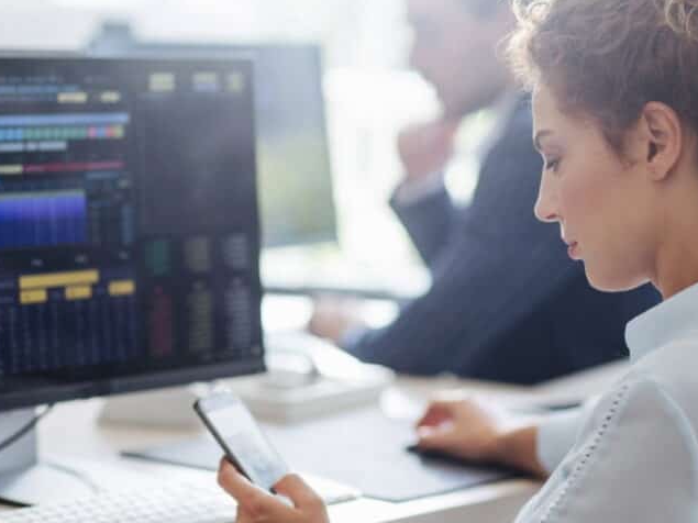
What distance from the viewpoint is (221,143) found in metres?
1.74

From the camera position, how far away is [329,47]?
4.08 meters

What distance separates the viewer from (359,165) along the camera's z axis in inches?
157

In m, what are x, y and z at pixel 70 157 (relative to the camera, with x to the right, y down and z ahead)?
(-0.31, -0.11, 1.60)

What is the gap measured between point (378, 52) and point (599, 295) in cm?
174

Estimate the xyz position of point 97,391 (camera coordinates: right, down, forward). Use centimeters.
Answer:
(-28, 15, 162)

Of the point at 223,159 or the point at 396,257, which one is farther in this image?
the point at 396,257

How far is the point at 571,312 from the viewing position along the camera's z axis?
243 centimetres

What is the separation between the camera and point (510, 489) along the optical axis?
1.65 metres

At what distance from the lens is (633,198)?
1.16 m

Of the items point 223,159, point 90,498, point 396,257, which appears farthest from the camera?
point 396,257

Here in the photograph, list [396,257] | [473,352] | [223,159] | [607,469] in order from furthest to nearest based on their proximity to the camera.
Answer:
[396,257] → [473,352] → [223,159] → [607,469]

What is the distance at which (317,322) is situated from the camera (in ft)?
8.58

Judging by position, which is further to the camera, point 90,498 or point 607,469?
point 90,498

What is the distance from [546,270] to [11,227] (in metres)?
1.09

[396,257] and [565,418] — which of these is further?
[396,257]

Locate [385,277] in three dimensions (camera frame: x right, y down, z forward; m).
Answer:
(0.10, 0.04, 3.99)

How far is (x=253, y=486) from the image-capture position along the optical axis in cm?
142

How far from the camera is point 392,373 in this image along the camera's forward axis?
237 cm

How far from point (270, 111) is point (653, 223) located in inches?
53.4

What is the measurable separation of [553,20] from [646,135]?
0.45 feet

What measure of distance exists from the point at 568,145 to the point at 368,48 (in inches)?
114

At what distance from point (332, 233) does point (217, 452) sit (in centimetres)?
77
